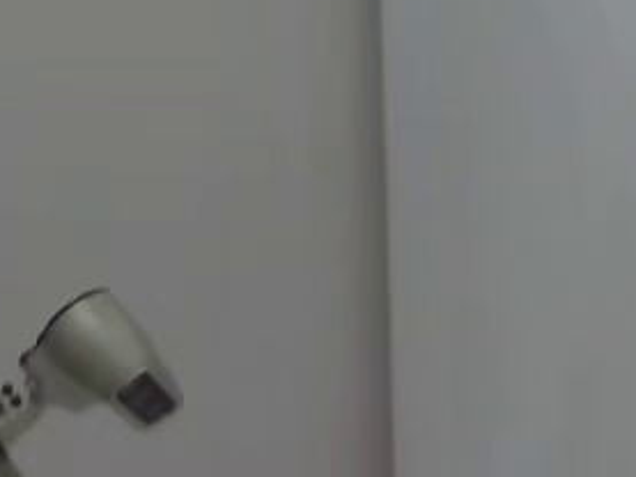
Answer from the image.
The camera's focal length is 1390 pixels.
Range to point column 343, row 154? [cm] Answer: 99.9
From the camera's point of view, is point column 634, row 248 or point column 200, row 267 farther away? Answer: point column 200, row 267
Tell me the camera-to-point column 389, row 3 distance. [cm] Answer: 100.6
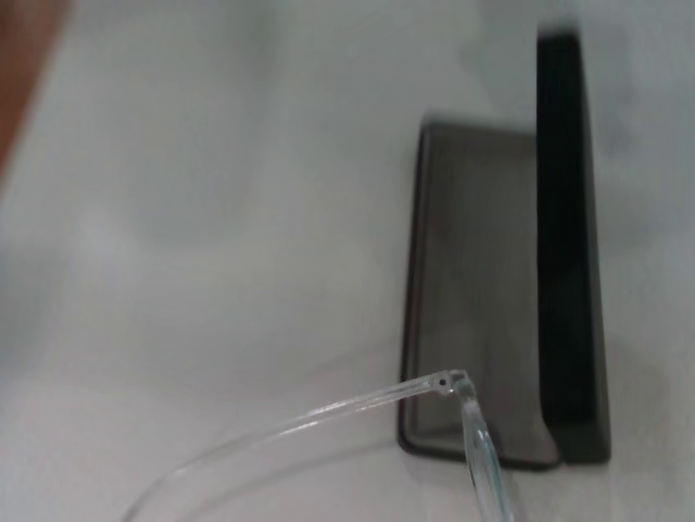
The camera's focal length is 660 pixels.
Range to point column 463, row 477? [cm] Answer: 27.0
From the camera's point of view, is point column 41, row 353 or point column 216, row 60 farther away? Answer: point column 216, row 60
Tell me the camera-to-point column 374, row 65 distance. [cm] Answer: 35.2
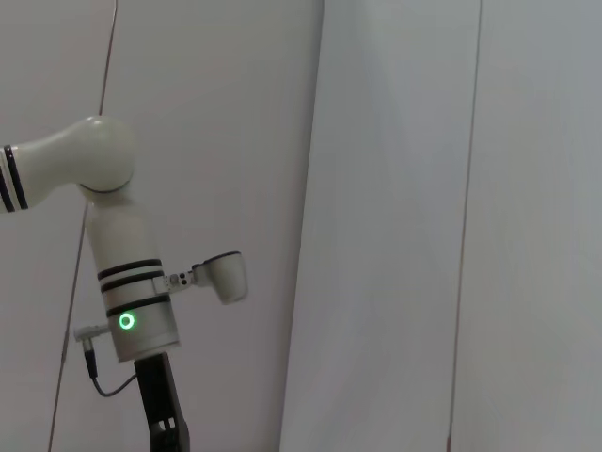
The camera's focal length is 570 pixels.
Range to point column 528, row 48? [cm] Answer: 60.2
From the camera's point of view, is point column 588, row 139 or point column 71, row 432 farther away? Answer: point column 71, row 432
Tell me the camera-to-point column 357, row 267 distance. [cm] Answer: 84.0
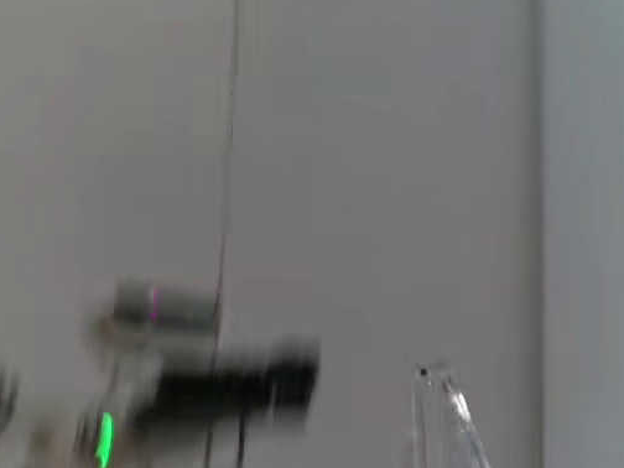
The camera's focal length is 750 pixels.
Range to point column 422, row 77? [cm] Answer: 80.8
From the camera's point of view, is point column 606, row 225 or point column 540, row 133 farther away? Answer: point column 540, row 133
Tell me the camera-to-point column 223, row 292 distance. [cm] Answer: 77.3
